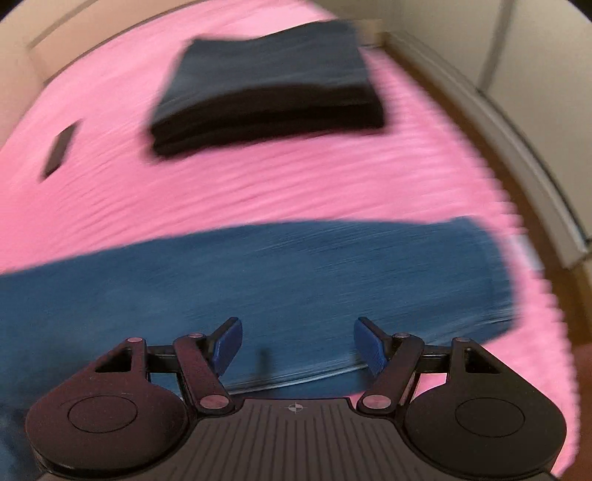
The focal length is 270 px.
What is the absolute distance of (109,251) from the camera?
0.964 ft

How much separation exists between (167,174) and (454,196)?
1.225 ft

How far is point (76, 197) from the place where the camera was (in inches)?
13.96

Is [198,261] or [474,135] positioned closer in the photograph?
[198,261]

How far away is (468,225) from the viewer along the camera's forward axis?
0.864 ft

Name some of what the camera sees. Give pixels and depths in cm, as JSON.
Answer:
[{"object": "jeans", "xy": [296, 281], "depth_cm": 25.5}]

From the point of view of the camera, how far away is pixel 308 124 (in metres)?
0.329

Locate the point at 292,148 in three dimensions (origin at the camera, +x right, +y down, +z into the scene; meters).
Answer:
(0.002, -0.141, 0.331)

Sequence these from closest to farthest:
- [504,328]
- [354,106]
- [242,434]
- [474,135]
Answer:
[242,434] → [504,328] → [354,106] → [474,135]

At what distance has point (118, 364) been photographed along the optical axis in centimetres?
7.3

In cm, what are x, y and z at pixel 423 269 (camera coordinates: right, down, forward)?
(12.9, 1.1, 24.7)

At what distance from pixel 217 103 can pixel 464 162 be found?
1.100 feet

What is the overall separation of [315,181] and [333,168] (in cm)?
3.0

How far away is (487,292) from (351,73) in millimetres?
324

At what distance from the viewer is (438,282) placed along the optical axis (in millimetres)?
241

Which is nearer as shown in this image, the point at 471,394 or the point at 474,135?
the point at 471,394

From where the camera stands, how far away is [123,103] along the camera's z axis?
0.469 meters

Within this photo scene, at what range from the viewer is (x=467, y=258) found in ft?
0.811
